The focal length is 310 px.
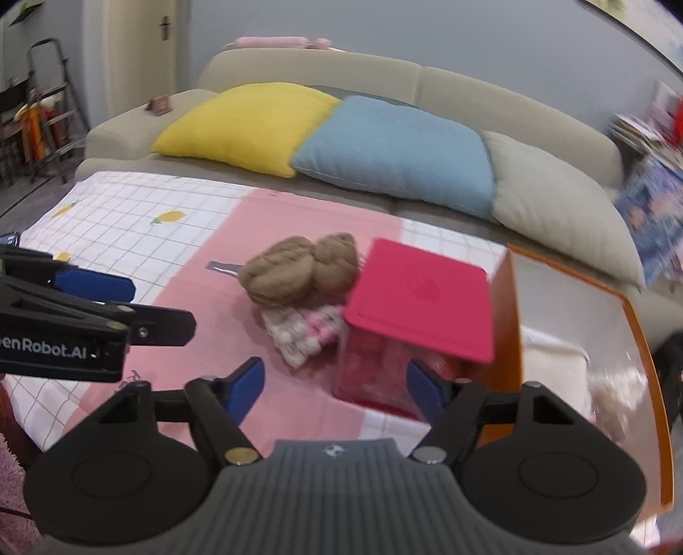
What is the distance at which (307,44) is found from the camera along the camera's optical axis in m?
1.12

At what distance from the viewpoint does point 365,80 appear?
3.427 feet

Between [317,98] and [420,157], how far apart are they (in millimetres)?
394

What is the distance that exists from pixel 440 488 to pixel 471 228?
625 mm

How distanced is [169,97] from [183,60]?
205.2 cm

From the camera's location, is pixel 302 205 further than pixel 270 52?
No

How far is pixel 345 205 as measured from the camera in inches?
22.46

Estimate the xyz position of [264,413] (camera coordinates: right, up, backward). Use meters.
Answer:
(-0.069, -0.120, -0.283)

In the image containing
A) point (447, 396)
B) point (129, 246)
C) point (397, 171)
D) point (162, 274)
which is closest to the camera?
point (447, 396)

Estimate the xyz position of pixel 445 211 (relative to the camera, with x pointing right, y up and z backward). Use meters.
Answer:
(0.222, 0.154, -0.615)

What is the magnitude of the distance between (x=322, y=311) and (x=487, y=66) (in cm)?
135.3

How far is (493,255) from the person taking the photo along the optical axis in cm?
50.5

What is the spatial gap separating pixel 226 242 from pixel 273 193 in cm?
17.0

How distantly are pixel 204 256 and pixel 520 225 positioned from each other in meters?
0.55

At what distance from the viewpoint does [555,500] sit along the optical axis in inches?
1.46

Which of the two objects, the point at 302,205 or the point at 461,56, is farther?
the point at 461,56

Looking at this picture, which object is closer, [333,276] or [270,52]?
[333,276]

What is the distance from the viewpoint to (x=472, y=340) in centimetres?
22.3

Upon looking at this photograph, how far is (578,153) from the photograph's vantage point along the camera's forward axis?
3.075 feet

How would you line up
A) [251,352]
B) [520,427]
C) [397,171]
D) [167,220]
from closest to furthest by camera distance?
[520,427]
[251,352]
[167,220]
[397,171]

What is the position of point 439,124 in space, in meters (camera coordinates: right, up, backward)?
(0.251, 0.402, -0.686)

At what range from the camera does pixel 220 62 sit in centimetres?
111.2

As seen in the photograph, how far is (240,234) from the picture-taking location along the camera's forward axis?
48.1 centimetres
